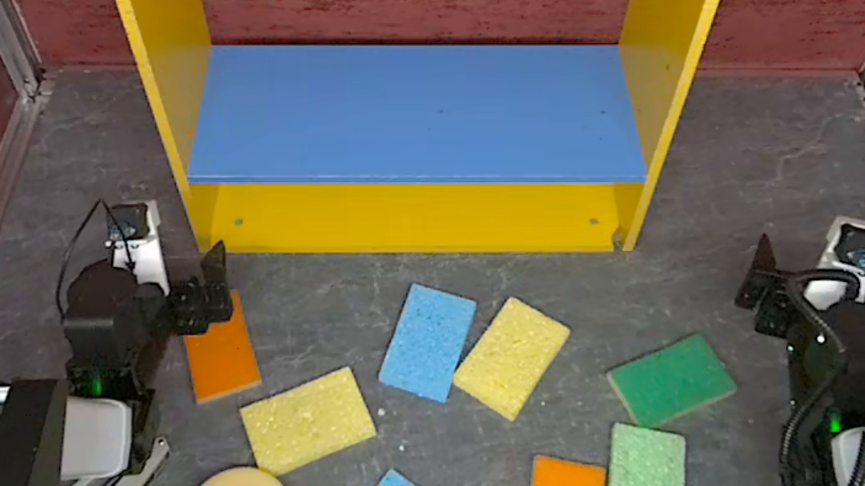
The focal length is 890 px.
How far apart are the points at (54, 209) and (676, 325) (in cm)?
75.2
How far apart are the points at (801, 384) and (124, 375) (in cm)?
57.7
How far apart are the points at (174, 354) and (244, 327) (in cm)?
7.9
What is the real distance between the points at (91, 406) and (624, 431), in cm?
52.1
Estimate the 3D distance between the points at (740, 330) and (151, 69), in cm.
68.6
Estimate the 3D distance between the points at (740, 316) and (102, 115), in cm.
83.9
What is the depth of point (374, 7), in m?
1.18
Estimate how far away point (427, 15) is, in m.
1.19
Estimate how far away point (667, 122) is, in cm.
87.7
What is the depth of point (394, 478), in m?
0.87
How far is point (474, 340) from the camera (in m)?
0.97
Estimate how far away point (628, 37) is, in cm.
106.3
